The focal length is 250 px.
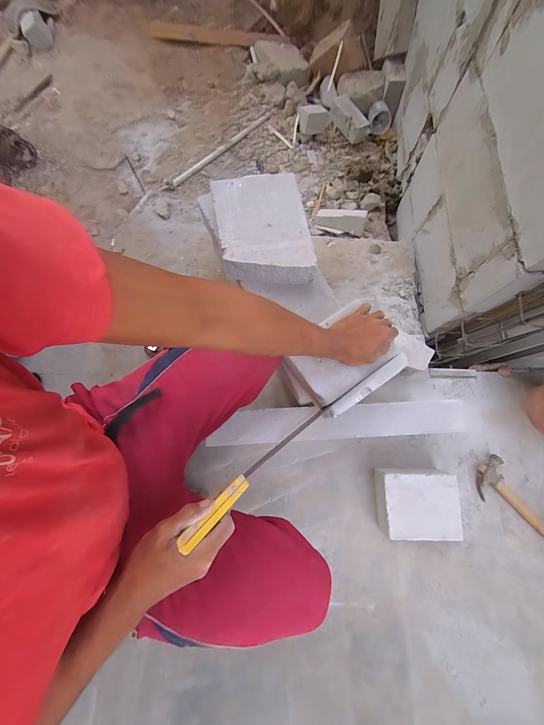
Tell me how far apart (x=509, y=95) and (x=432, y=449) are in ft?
2.918

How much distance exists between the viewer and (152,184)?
35.54 inches

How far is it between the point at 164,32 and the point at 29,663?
149.3 centimetres

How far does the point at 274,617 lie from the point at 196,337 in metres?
0.435

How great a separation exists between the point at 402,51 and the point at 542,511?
1.756 meters

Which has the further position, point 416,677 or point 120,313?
point 416,677

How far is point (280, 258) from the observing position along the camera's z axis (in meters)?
0.529

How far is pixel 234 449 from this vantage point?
720 mm

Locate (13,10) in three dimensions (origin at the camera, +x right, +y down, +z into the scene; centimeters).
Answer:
(-81.0, -110.3, 77.1)

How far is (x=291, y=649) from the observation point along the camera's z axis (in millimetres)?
614

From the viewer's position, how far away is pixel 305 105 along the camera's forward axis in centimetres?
102.4

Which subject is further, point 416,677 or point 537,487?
point 537,487

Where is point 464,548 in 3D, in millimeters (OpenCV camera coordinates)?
(526, 507, 672)

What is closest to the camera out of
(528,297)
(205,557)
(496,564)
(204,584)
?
(205,557)

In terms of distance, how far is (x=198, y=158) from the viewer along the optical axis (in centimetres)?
93.8

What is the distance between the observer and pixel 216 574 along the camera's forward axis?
1.291 feet

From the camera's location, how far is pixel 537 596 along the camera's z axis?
65.1 cm

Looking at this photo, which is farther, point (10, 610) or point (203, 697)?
point (203, 697)

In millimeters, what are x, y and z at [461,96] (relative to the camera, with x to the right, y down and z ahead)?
(561, -789, 732)

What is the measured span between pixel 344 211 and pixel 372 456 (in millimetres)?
941

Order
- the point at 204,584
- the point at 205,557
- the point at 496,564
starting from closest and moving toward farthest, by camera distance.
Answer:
the point at 205,557, the point at 204,584, the point at 496,564

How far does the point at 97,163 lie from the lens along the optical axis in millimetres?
852

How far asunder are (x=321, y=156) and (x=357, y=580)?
157.0 cm
